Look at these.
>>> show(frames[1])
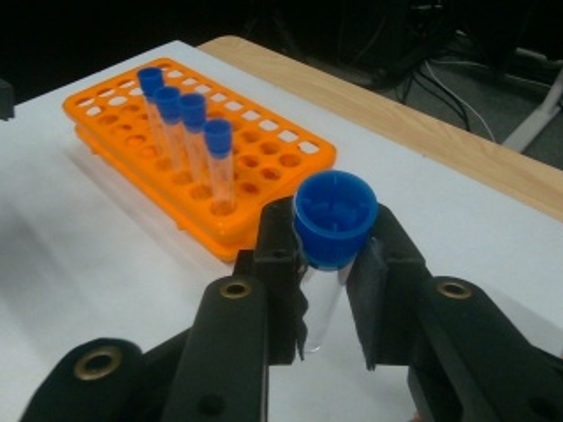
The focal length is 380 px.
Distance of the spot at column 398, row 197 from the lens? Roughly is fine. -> The depth is 33cm.
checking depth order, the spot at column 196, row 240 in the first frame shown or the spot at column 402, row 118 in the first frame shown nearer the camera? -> The spot at column 196, row 240 in the first frame shown is nearer.
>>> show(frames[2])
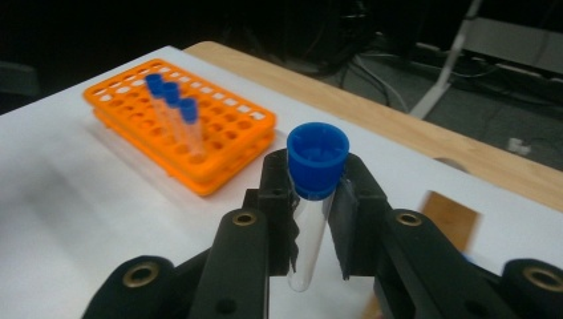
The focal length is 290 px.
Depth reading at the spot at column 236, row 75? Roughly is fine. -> Approximately 54cm.
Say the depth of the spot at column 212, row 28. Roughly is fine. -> Somewhere near 149cm.
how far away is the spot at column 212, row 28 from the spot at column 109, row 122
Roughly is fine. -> 129cm
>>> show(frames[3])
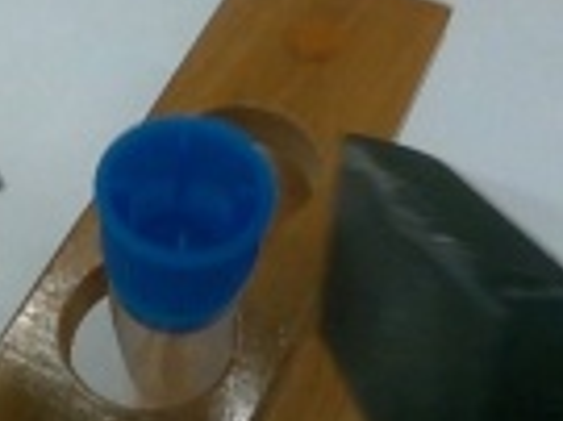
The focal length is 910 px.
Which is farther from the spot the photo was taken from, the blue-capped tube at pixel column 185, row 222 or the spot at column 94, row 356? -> The spot at column 94, row 356.
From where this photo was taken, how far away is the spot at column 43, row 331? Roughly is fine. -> Maybe 12cm.
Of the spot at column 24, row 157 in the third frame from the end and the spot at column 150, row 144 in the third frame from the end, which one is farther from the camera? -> The more distant is the spot at column 24, row 157 in the third frame from the end.
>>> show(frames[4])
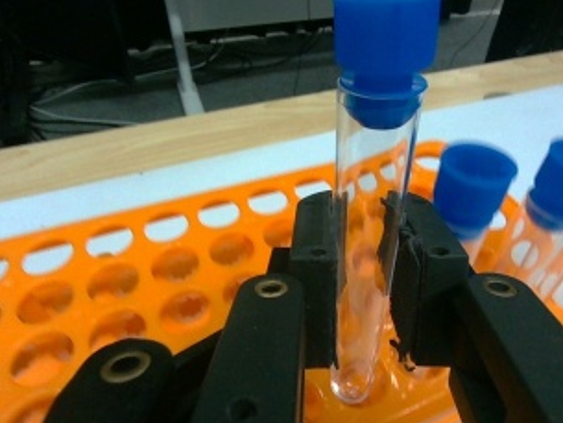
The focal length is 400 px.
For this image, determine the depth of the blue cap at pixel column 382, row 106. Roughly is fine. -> Its depth is about 5cm.
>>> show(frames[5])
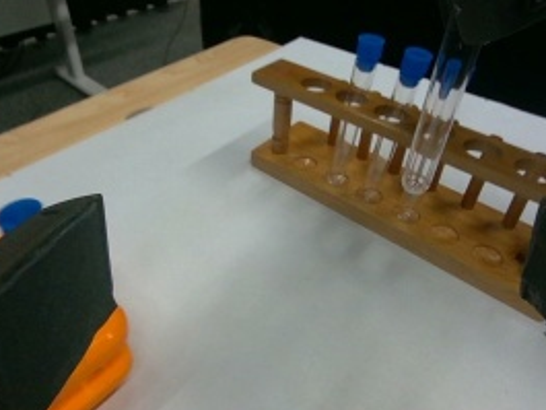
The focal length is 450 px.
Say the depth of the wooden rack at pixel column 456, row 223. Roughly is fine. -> The camera is 32cm from the wooden rack at pixel column 456, row 223.
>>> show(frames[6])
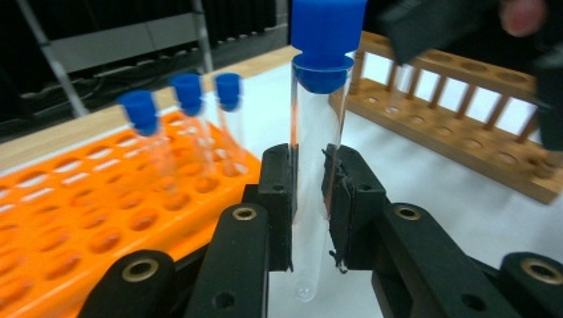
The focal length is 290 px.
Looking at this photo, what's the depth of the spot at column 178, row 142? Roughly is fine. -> Somewhere near 24cm.
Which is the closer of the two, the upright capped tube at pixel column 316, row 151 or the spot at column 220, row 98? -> The upright capped tube at pixel column 316, row 151 is closer to the camera.
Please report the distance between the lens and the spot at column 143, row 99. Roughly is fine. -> 14cm.
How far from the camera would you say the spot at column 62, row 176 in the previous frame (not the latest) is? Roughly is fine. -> It's about 36cm away.
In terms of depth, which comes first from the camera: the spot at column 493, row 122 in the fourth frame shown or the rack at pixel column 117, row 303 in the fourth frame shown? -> I'd say the rack at pixel column 117, row 303 in the fourth frame shown.
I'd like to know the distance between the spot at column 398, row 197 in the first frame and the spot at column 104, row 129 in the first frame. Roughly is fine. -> They're about 26cm apart.
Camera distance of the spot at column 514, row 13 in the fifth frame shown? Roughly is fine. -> Approximately 15cm.
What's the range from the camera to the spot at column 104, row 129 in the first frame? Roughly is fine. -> Looks like 33cm.
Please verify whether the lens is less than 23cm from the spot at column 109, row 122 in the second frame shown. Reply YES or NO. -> NO
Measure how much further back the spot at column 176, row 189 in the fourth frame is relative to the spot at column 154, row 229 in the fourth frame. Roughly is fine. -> Around 8cm deeper.
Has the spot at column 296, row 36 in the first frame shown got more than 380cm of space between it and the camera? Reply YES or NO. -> NO
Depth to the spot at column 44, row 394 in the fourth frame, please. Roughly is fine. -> Depth: 13cm.
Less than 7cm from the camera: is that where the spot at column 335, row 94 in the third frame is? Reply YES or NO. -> NO
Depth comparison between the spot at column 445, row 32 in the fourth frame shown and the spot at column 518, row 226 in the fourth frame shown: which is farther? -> It's the spot at column 445, row 32 in the fourth frame shown.
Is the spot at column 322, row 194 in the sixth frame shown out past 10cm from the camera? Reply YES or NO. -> NO
